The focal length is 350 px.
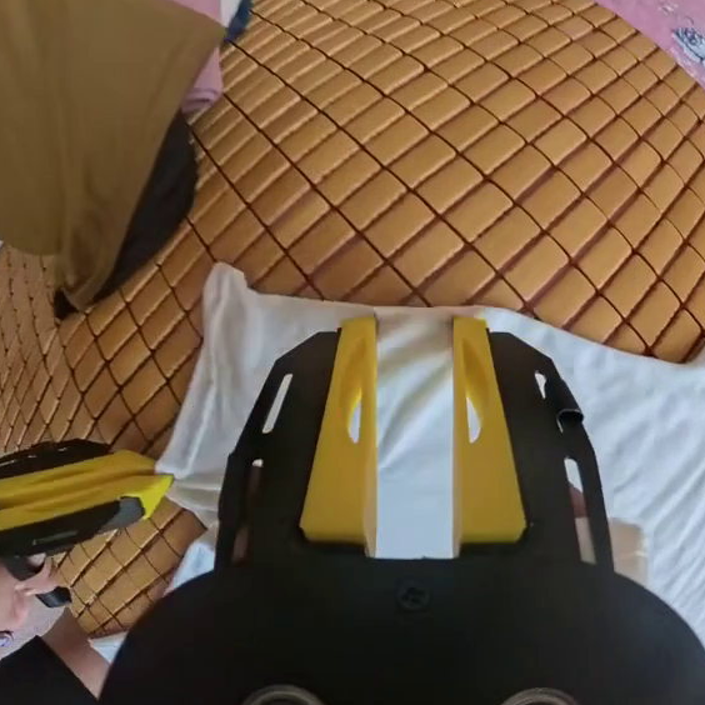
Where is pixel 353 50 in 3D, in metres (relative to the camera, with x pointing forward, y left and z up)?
(0.204, 0.009, 0.224)

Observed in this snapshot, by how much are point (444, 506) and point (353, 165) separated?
0.202 meters

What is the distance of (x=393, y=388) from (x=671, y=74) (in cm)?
33.6

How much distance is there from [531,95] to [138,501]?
0.355 meters

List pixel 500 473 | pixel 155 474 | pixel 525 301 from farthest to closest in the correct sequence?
pixel 155 474, pixel 525 301, pixel 500 473

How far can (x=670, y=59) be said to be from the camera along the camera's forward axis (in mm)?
143

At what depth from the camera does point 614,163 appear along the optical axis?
158 millimetres

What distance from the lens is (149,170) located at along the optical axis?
179mm

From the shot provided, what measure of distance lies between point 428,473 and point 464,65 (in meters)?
0.264

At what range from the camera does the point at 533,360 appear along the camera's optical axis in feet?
0.284

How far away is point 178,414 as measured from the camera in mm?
213

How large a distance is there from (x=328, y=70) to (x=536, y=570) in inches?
11.56

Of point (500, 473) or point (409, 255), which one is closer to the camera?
point (500, 473)

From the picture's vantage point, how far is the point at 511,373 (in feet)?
0.279

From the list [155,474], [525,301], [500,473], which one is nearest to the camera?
[500,473]

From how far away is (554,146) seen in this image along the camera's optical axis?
0.546 feet

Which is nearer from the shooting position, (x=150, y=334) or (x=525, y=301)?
(x=525, y=301)

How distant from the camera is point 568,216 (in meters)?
0.164

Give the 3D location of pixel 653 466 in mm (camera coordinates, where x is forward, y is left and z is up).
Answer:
(144, -163, -70)

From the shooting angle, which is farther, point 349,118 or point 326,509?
point 349,118

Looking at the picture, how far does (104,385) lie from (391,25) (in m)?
0.350

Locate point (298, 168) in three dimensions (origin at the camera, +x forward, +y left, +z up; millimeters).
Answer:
(204, 38, 115)

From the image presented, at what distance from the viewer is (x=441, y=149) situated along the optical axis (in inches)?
7.18
